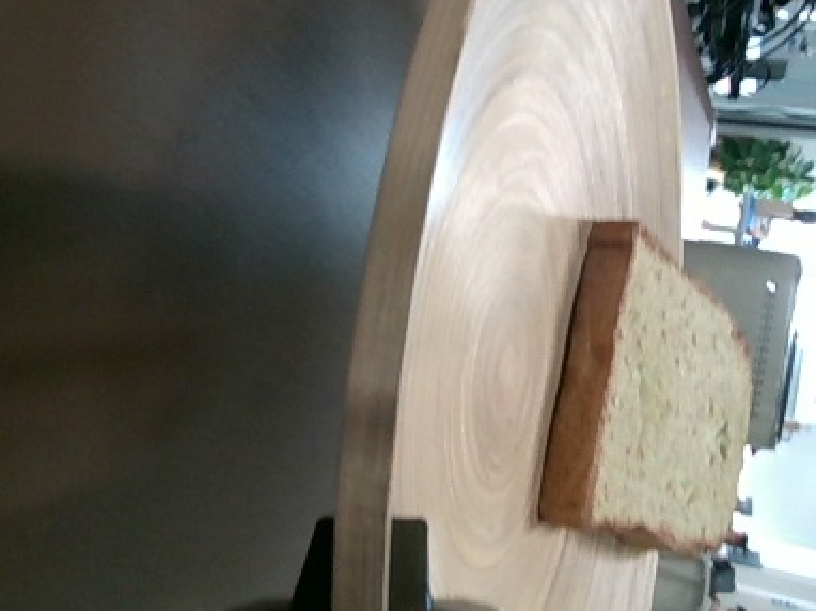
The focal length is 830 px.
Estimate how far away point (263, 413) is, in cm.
24.9
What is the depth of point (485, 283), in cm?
23.0
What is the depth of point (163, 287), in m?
0.199
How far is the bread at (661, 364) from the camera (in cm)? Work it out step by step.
Actual size: about 10.2 cm
Endpoints: (628, 539), (680, 268)
Apparent size = sqrt((680 - 628)^2 + (539 - 268)^2) = 276 px
Distance from the camera = focal length * actual size / apparent size = 830 * 10.2 / 276 = 30.7 cm
